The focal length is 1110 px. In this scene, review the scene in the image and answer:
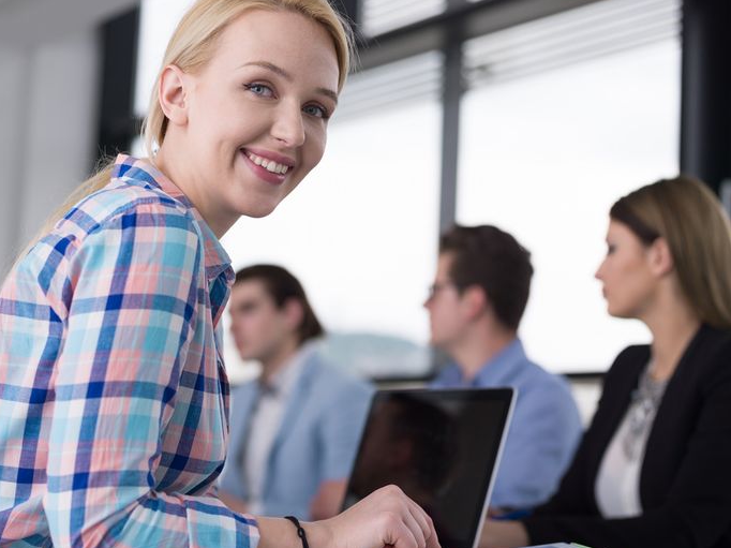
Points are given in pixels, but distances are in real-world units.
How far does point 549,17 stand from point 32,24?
9.85ft

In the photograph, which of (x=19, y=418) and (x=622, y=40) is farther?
(x=622, y=40)

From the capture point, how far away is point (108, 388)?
1.04m

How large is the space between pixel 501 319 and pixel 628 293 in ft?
2.58

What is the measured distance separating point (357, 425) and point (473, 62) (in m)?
2.03

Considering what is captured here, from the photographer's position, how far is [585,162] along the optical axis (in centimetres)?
433

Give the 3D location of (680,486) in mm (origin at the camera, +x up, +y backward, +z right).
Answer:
(-384, -2018, 569)

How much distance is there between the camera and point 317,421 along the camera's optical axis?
11.8 ft

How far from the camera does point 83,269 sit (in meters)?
1.08

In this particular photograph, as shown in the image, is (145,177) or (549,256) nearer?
(145,177)

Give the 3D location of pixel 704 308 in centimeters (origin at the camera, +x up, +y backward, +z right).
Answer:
(-7, -230, 70)

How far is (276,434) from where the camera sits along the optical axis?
3.64 meters

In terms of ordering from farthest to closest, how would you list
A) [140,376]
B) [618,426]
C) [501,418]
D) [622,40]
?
[622,40], [618,426], [501,418], [140,376]

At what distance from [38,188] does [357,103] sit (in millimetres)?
2222

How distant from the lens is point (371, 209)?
524cm

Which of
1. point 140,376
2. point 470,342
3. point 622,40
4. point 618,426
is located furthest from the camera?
point 622,40

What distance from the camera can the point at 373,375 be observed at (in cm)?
518

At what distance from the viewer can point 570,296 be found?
4.32 metres

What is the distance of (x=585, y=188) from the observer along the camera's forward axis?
14.2 feet

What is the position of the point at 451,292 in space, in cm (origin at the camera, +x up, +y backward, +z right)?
(-5, -324, 25)

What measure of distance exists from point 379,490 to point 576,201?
3329 millimetres

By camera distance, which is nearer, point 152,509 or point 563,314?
point 152,509

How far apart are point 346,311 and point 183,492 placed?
414cm
